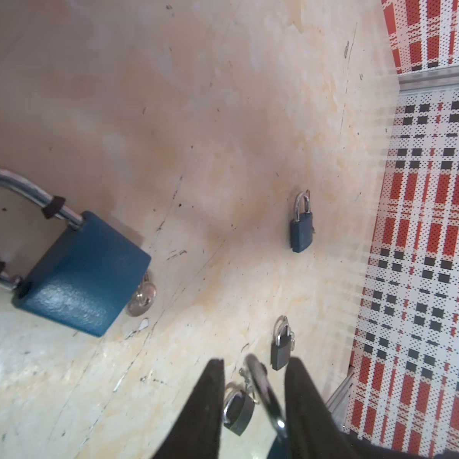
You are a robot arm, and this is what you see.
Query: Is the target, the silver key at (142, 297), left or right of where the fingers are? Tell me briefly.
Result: Left, judging by the image.
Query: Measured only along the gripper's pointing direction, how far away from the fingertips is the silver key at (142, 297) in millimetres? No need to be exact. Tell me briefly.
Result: 55 mm more.
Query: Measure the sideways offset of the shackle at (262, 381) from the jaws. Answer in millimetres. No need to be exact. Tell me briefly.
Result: Around 4 mm to the right.
